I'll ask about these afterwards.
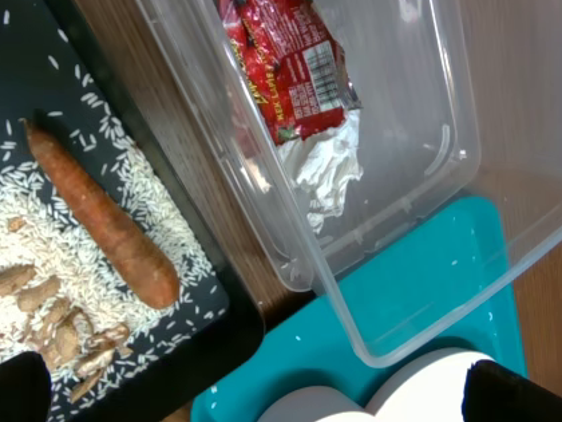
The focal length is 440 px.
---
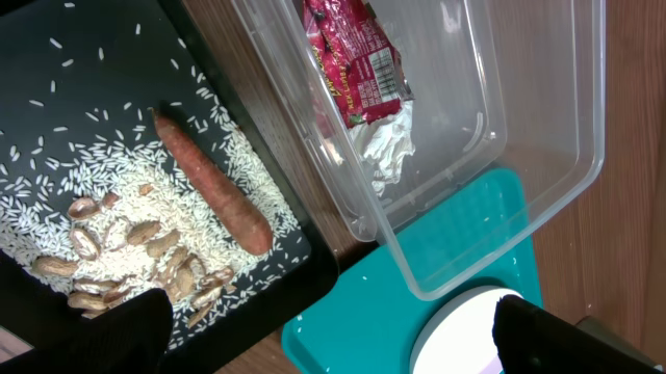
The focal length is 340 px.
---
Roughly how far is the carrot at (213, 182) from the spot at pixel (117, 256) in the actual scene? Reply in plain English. In the real scene, the carrot at (213, 182) and the spot at pixel (117, 256) are separated by 88 mm, point to point.
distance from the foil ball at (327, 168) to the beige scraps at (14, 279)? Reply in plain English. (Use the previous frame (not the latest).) The distance from the foil ball at (327, 168) to the beige scraps at (14, 279) is 186 mm.
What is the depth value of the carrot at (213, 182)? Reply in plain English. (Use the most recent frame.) Seen from the camera, the carrot at (213, 182) lies at a depth of 237 mm.
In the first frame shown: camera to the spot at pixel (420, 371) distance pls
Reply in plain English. Looking through the camera, the spot at pixel (420, 371) is about 395 mm away.
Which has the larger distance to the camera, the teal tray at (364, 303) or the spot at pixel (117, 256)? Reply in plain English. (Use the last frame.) Of the teal tray at (364, 303) and the spot at pixel (117, 256), the one with the larger depth is the teal tray at (364, 303).
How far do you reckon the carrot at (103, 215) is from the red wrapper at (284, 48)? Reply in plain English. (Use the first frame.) The direct distance between the carrot at (103, 215) and the red wrapper at (284, 48) works out to 130 mm.
